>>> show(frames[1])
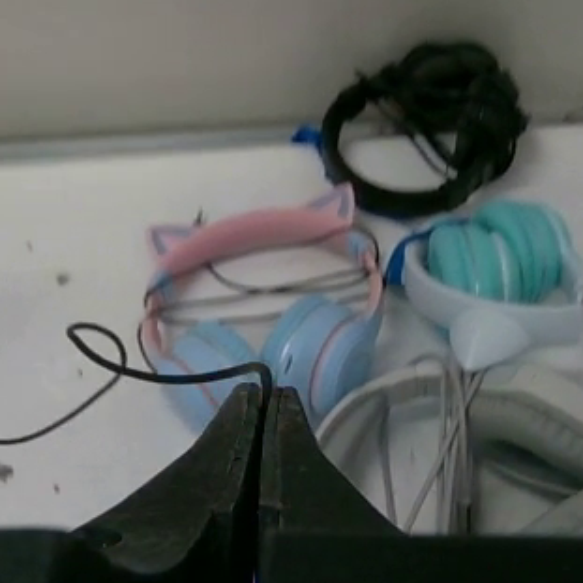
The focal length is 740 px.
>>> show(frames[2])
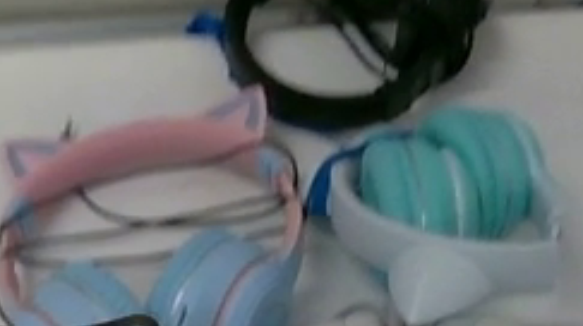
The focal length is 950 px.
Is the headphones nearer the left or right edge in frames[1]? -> right
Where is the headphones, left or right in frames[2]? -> right
